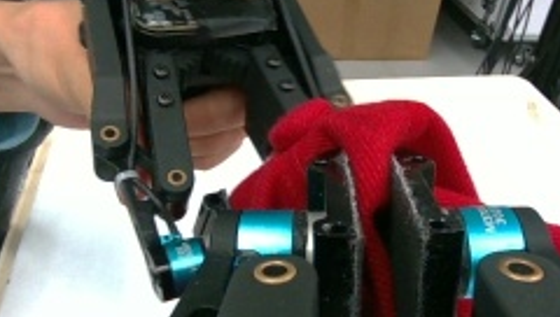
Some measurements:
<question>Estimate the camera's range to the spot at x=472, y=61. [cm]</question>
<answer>Around 204.7 cm.</answer>
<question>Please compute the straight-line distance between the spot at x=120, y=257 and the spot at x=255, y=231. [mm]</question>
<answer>Around 327 mm.</answer>
